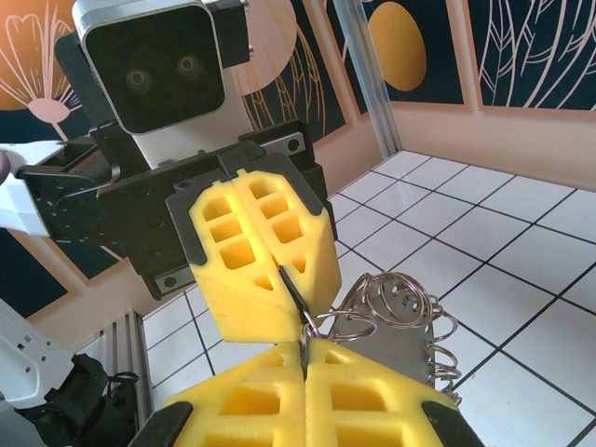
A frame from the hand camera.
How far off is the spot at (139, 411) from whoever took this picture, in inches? 21.2
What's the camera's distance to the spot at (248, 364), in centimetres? 7.8
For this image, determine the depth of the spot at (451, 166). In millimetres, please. 747
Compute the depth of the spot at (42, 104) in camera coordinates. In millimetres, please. 616
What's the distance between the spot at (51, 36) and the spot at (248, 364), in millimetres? 728
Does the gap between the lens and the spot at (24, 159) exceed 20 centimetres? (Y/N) Y
